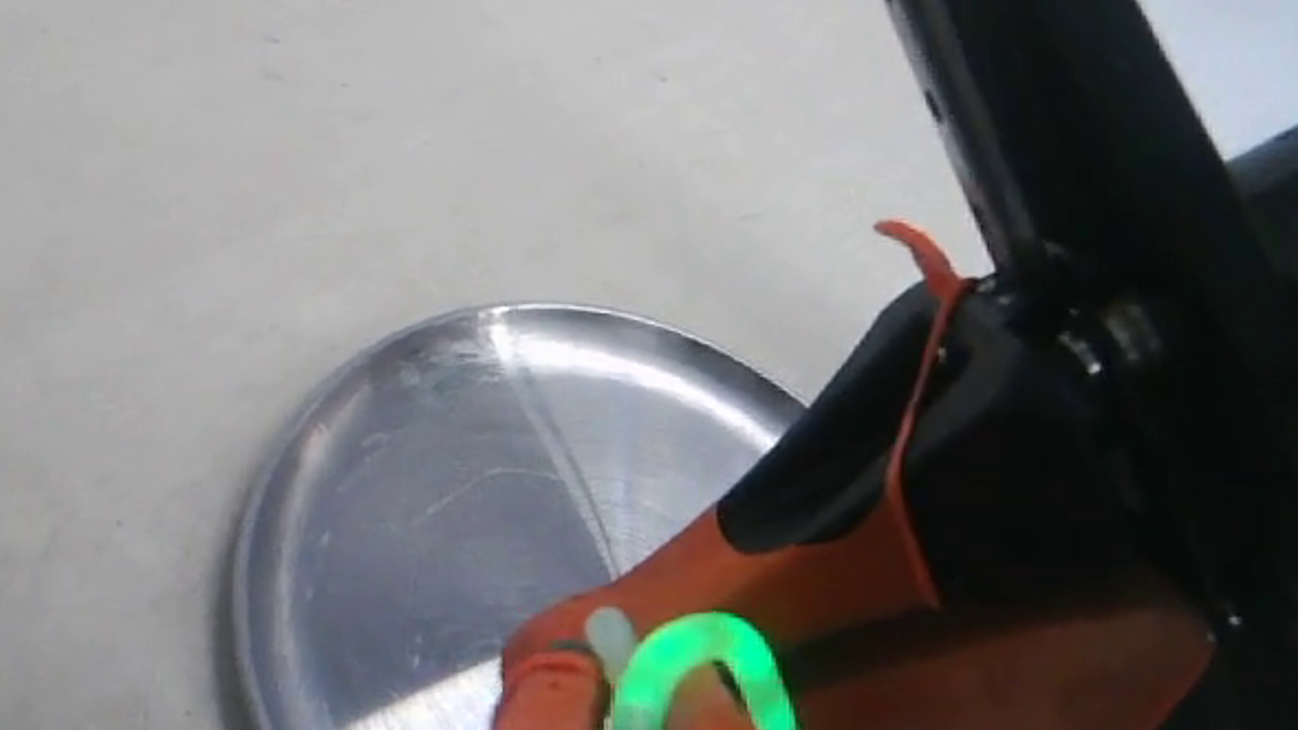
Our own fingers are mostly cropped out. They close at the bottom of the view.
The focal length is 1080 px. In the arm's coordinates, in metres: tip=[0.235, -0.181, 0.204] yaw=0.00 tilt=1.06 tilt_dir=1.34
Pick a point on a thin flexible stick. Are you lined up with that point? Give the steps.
Thin flexible stick: at (704, 653)
Where the gripper would land if lowered vertically: below the picture
Error right in the picture ≈ -0.001 m
Error up in the picture ≈ -0.003 m
Picture right, in the arm's axes = (cos(yaw), sin(yaw)) = (cos(0.00), sin(0.00)) = (1.000, 0.000)
Picture up, in the arm's axes = (-sin(yaw), cos(yaw)) = (0.000, 1.000)
Move = error right * picture right + error up * picture up = -0.001 * (1.000, 0.000) + (-0.003) * (0.000, 1.000) = (-0.001, -0.003) m
New position = tip + move = (0.235, -0.181) + (-0.001, -0.003) = (0.234, -0.184) m
Length of the move = sqrt((-0.001)^2 + (-0.003)^2) = 0.003 m
Lined up (within 0.02 m)? 0.003 < 0.02, so yes
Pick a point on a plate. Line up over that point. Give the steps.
Plate: at (380, 572)
Where the gripper would land if lowered vertically: below the picture
Error right in the picture ≈ 0.005 m
Error up in the picture ≈ 0.138 m
Picture right, in the arm's axes = (cos(yaw), sin(yaw)) = (cos(0.00), sin(0.00)) = (1.000, 0.000)
Picture up, in the arm's axes = (-sin(yaw), cos(yaw)) = (0.000, 1.000)
Move = error right * picture right + error up * picture up = 0.005 * (1.000, 0.000) + 0.138 * (0.000, 1.000) = (0.005, 0.138) m
New position = tip + move = (0.235, -0.181) + (0.005, 0.138) = (0.240, -0.043) m
Length of the move = sqrt(0.005^2 + 0.138^2) = 0.138 m
Lined up before the move (within 0.02 m)? 0.138 >= 0.02, so no
